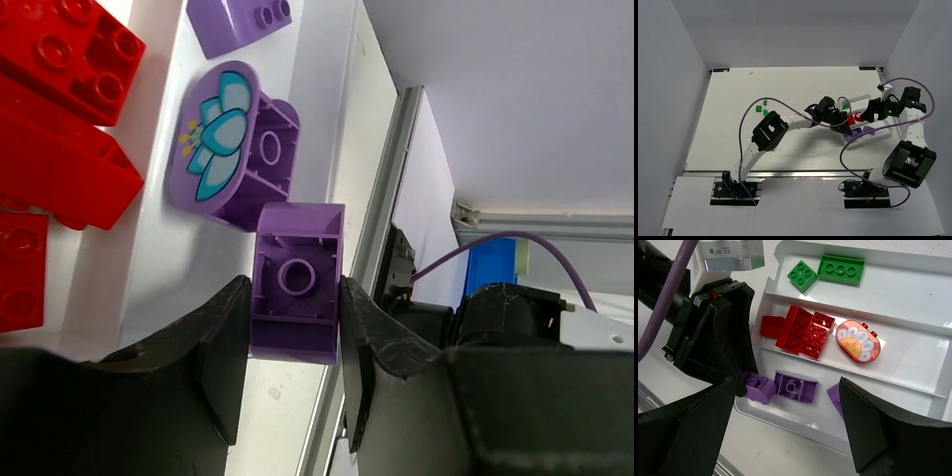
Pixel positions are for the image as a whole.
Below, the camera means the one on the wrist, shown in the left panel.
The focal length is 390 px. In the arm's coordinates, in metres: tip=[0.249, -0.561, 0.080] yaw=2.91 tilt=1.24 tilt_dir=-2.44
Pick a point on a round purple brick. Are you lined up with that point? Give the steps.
Round purple brick: pixel (221, 138)
Going straight down, the gripper lands at: (295, 285)
Error right in the picture ≈ -0.018 m
Error up in the picture ≈ 0.055 m
Picture right, in the arm's axes = (cos(yaw), sin(yaw)) = (cos(2.91), sin(2.91)) = (-0.973, 0.230)
Picture up, in the arm's axes = (-sin(yaw), cos(yaw)) = (-0.230, -0.973)
Move = error right × picture right + error up × picture up = -0.018 × (-0.973, 0.230) + 0.055 × (-0.230, -0.973) = (0.005, -0.058) m
New position = tip + move = (0.249, -0.561) + (0.005, -0.058) = (0.254, -0.619) m
Length of the move = √(0.005² + (-0.058)²) = 0.058 m
Lined up (within 0.02 m)? 0.058 ≥ 0.02, so no
